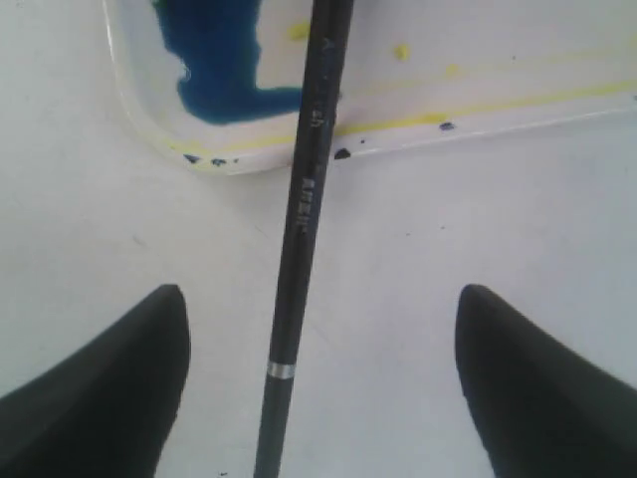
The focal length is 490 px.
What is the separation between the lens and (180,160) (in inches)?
6.91

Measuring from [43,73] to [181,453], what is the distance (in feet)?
0.49

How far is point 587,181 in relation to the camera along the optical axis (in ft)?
0.58

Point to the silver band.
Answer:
[281,369]

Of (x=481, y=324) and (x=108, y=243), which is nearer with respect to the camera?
(x=481, y=324)

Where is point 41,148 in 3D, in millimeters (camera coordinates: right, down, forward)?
(-98, -24, 175)

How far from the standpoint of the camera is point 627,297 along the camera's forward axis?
185mm

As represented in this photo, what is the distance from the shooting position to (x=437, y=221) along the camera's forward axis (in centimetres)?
18.0

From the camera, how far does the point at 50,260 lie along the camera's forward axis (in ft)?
0.60

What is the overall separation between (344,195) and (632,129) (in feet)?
0.34

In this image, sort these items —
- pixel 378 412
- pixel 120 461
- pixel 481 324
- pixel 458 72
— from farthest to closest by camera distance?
1. pixel 378 412
2. pixel 458 72
3. pixel 481 324
4. pixel 120 461

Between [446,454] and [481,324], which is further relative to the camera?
[446,454]

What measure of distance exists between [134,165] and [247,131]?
1.66 inches

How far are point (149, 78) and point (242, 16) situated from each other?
1.50 inches

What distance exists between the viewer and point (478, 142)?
6.89 inches

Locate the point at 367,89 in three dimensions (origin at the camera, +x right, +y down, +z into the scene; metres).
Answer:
(0.018, -0.045, 0.171)

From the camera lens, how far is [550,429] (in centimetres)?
6.9

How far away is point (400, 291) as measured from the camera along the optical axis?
0.18 metres
